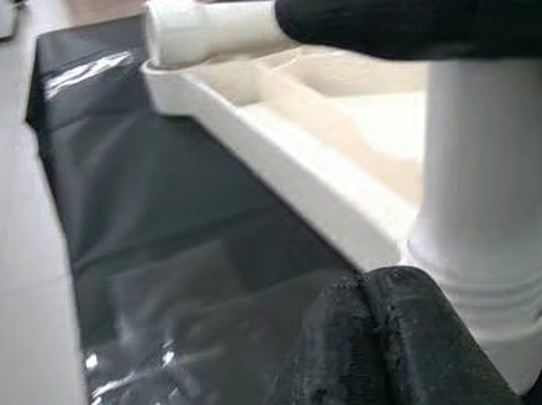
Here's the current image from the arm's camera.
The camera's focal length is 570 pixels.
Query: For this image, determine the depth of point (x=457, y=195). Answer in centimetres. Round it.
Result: I'd estimate 14 centimetres.
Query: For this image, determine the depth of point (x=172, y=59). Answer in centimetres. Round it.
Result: I'd estimate 40 centimetres.
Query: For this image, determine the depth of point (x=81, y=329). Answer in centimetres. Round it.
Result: I'd estimate 25 centimetres.
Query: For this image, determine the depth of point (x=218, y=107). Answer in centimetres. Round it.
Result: I'd estimate 35 centimetres.
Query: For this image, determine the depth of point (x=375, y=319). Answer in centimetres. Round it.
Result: I'd estimate 8 centimetres.
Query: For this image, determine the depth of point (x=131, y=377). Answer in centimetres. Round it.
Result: I'd estimate 22 centimetres.
